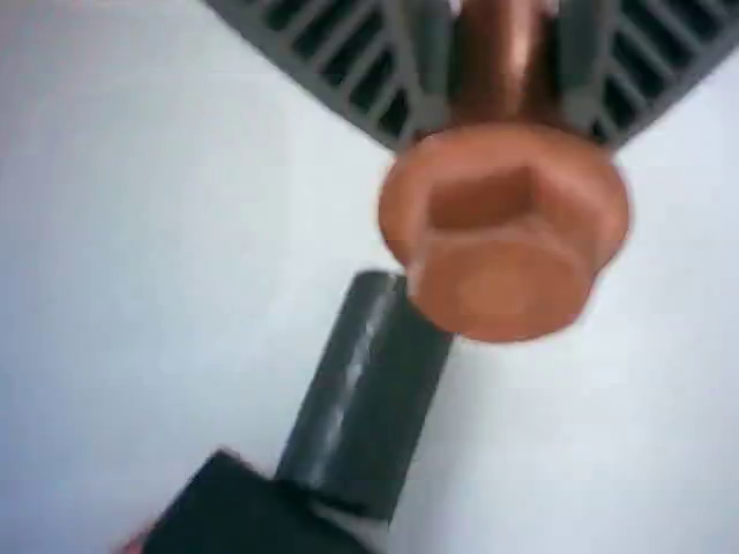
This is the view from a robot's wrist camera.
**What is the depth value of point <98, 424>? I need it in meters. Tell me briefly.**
From the viewpoint of this photo, point <98, 424> is 0.214 metres away.

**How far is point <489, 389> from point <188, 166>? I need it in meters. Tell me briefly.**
Between point <489, 389> and point <188, 166>, the distance is 0.137 metres.

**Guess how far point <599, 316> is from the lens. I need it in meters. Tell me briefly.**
Point <599, 316> has a depth from the camera of 0.191 metres.

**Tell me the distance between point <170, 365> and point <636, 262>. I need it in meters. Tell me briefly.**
The actual distance between point <170, 365> and point <636, 262> is close to 0.173 metres.

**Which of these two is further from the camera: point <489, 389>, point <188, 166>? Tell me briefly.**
Of point <489, 389> and point <188, 166>, the more distant from the viewpoint is point <489, 389>.

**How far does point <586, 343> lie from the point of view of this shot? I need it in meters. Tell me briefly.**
The range from the camera to point <586, 343> is 0.195 metres.

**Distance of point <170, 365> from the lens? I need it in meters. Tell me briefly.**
Relative to the camera, point <170, 365> sits at a depth of 0.202 metres.

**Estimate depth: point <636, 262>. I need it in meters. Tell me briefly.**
In camera coordinates, point <636, 262> has a depth of 0.181 metres.

